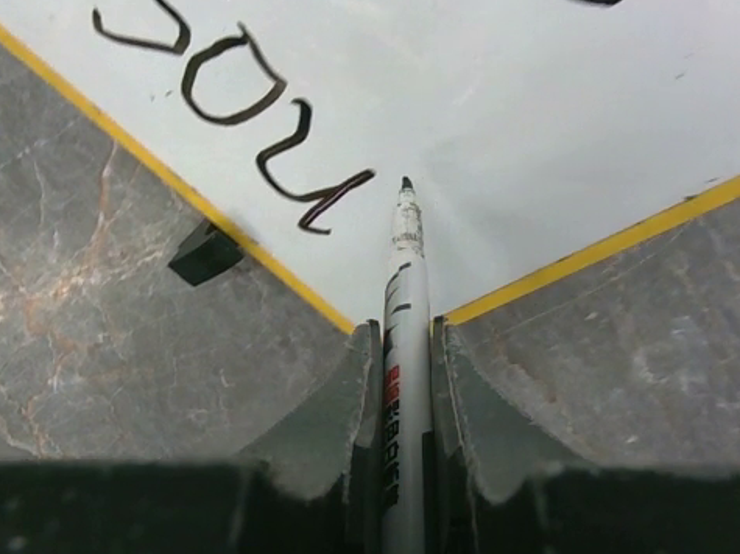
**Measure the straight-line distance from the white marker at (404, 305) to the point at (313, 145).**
7.9 cm

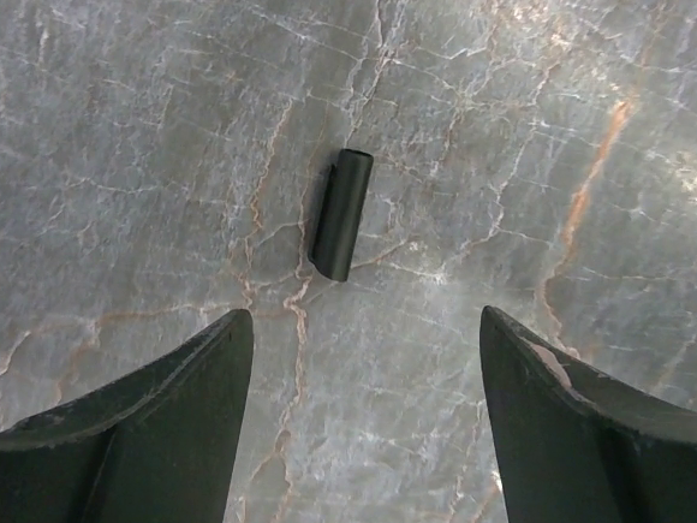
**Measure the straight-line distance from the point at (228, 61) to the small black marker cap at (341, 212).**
5.5 cm

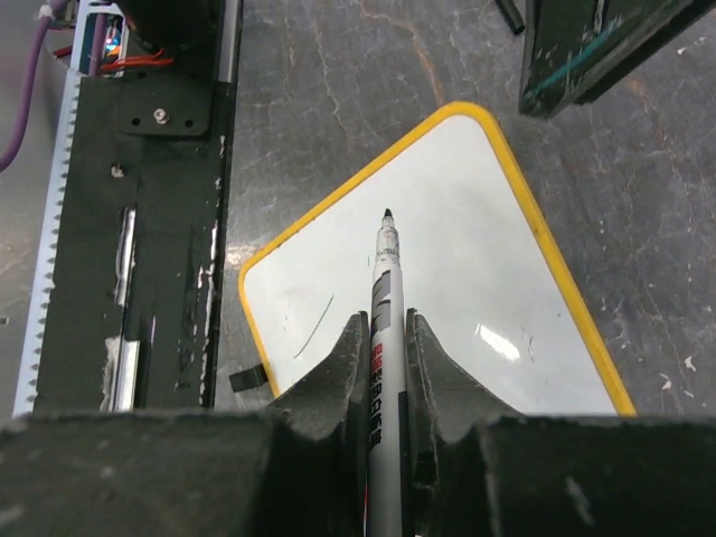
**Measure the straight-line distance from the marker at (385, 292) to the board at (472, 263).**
8.5 cm

